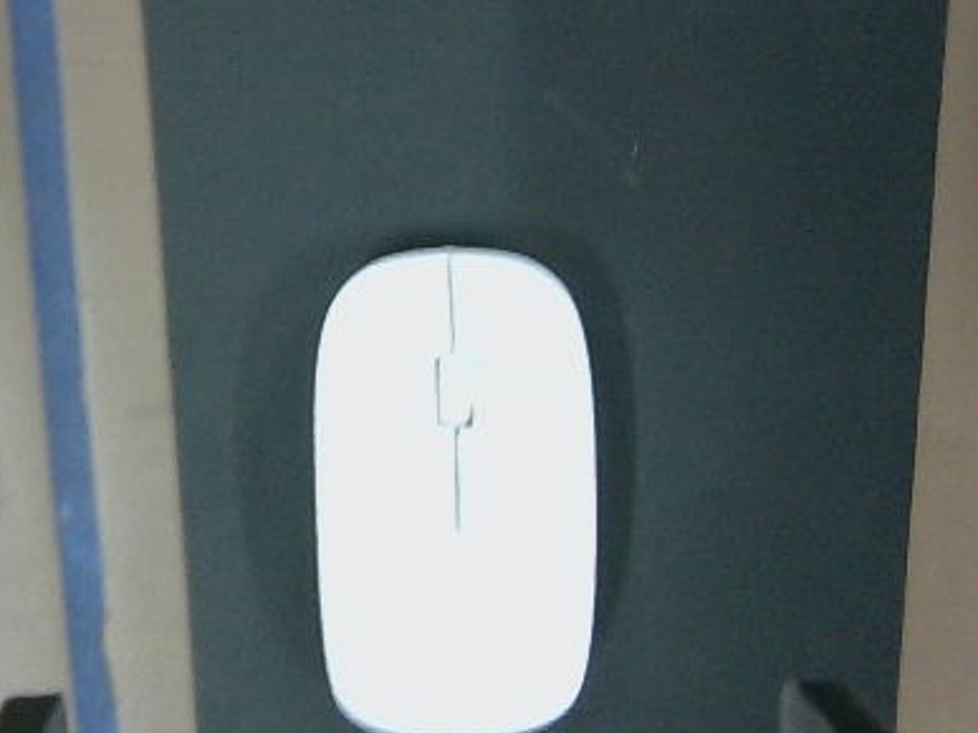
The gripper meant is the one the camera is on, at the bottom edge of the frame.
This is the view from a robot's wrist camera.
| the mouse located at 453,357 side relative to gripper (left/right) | right |
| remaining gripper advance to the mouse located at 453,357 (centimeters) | 8 |
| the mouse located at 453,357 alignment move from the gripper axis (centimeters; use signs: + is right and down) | [1, -4] |
